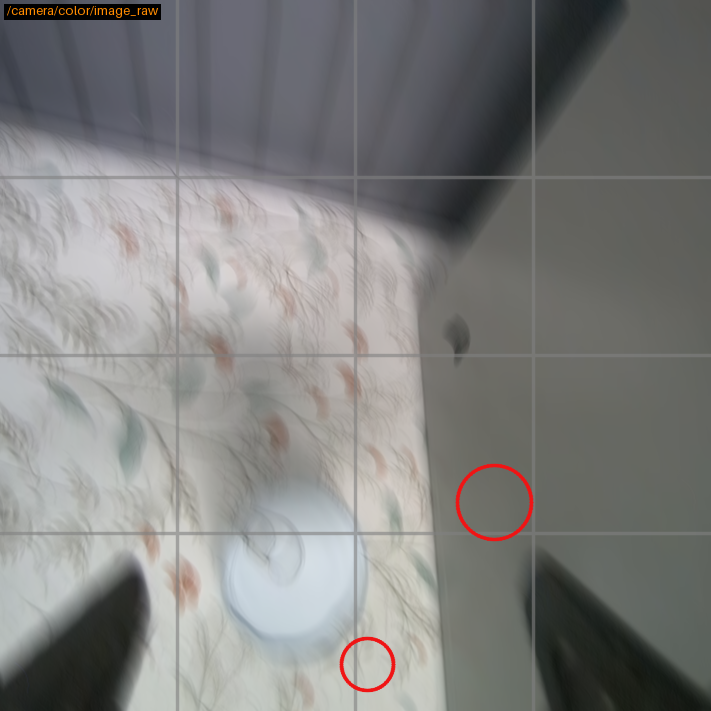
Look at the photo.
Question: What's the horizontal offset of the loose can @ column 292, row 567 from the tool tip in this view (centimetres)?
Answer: Left: 2.0 centimetres.

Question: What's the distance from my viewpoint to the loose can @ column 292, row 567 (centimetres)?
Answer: About 20.2 centimetres.

